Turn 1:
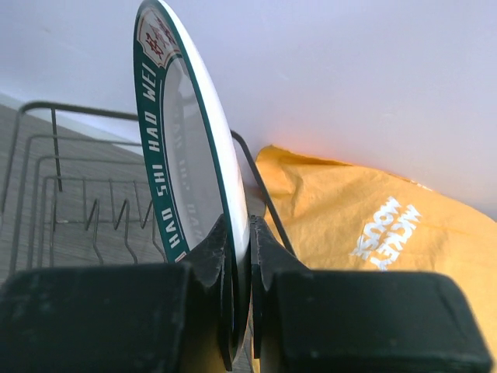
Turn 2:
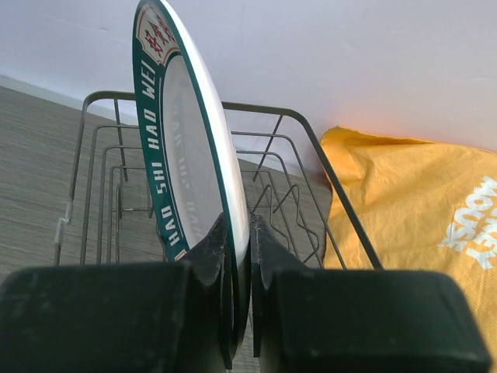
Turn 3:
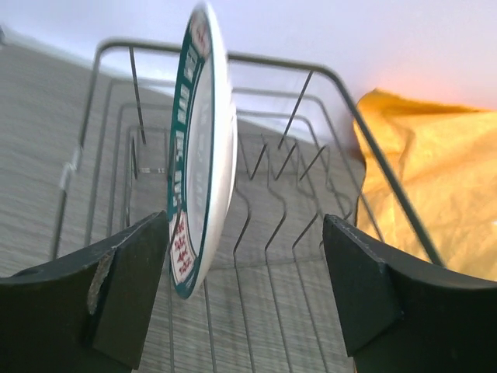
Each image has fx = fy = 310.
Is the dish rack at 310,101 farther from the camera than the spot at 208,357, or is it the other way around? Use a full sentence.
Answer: Of the dish rack at 310,101 and the spot at 208,357, the one farther from the camera is the dish rack at 310,101.
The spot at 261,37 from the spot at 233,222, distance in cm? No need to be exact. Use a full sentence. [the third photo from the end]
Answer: A string stretched from the spot at 261,37 to the spot at 233,222 would measure 34cm.
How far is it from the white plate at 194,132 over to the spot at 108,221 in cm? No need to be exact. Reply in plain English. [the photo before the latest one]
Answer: Straight-line distance, the white plate at 194,132 to the spot at 108,221: 19cm.
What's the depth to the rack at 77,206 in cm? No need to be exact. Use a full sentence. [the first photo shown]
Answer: Seen from the camera, the rack at 77,206 lies at a depth of 37cm.
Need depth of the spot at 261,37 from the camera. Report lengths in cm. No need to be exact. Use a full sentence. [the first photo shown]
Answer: The distance between the camera and the spot at 261,37 comes out to 38cm.
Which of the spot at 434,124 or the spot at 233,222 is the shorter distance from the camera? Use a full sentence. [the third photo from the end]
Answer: The spot at 434,124 and the spot at 233,222 differ in depth, and the closer of them is the spot at 233,222.
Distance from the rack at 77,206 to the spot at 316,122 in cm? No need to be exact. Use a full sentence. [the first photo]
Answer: The estimated distance from the rack at 77,206 to the spot at 316,122 is 35cm.
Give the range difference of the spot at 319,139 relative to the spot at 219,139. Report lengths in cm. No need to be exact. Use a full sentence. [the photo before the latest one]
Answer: Seen from the camera, the spot at 319,139 lies further off than the spot at 219,139 by about 36cm.
